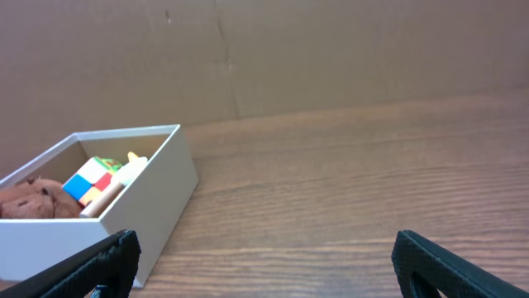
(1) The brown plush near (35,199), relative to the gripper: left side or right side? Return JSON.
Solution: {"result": "left"}
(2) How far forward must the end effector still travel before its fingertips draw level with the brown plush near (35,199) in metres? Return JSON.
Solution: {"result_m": 0.169}
